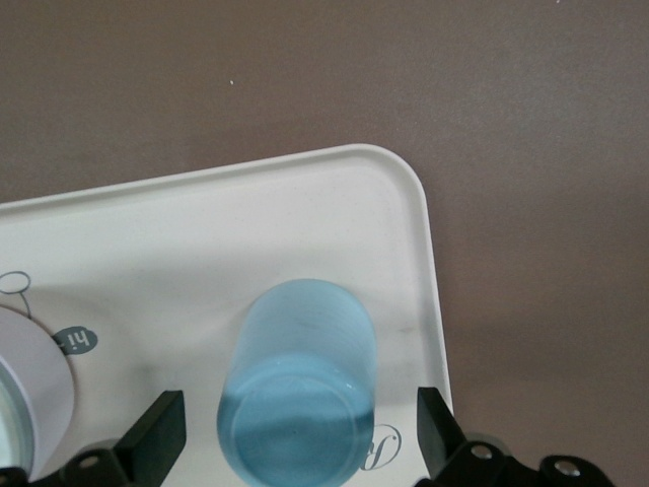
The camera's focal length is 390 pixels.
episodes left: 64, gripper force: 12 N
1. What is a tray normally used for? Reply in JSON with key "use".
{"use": "carrying or holding items"}
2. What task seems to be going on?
The gripper seems to be about to pick up the blue cup from the tray.
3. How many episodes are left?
64 episodes
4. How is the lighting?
Dim and soft
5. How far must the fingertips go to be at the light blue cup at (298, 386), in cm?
4.2
